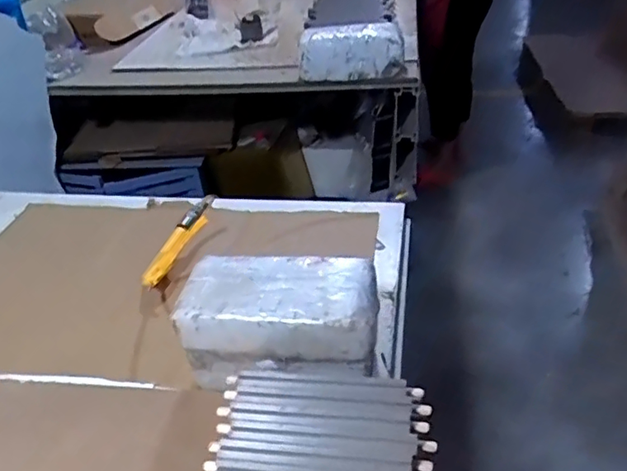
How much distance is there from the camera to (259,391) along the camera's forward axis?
498mm

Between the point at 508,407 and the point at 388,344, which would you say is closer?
the point at 388,344

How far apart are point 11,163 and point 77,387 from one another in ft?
3.329

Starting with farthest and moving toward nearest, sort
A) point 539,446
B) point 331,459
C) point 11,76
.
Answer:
point 539,446 > point 11,76 > point 331,459

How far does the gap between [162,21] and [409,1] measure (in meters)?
0.906

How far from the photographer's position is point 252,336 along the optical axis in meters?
0.576

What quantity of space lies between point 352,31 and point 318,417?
1112mm

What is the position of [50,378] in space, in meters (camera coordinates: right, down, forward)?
(-0.316, 0.172, 0.667)

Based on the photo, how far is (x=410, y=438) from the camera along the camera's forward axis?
1.464 ft

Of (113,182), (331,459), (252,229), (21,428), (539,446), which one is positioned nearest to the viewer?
(331,459)

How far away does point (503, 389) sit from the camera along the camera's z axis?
5.504ft

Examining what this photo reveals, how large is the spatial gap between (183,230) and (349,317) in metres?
0.410

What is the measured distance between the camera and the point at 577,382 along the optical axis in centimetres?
169.5

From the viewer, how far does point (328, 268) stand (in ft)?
2.010

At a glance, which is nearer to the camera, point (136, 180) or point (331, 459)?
point (331, 459)

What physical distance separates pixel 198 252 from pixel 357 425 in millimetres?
480

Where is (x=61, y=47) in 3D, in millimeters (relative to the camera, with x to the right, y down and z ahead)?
(-754, -561, 1660)

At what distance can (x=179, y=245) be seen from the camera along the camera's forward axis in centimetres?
84.9

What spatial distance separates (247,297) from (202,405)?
131 millimetres

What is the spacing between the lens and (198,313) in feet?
1.887

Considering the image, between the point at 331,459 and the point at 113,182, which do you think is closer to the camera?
the point at 331,459

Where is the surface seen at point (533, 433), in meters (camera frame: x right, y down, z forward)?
(0.618, 0.555, 1.559)

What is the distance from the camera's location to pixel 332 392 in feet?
1.596
